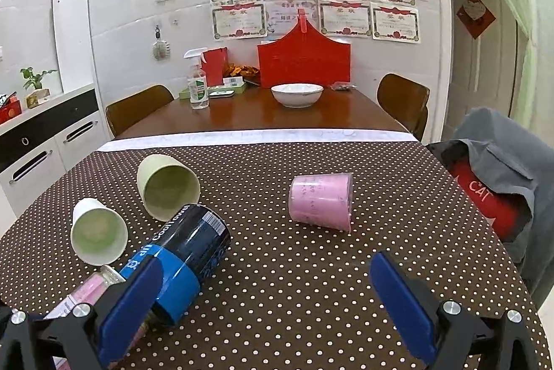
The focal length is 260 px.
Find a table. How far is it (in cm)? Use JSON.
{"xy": [307, 364], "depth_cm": 16.4}
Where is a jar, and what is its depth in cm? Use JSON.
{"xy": [88, 293], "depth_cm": 15.1}
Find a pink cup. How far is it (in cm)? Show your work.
Location: (322, 198)
Endpoints: (319, 226), (321, 174)
Size in pixels = sqrt((321 - 319)^2 + (226 - 174)^2) = 52 px
Physical size ≈ 5.9 cm
Distance = focal length * physical size / size in pixels = 260 * 5.9 / 52 = 29.5 cm
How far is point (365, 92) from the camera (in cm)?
127.0
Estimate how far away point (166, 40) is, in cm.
120.4
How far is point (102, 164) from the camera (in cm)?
52.2
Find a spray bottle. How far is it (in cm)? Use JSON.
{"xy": [198, 86], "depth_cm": 83.6}
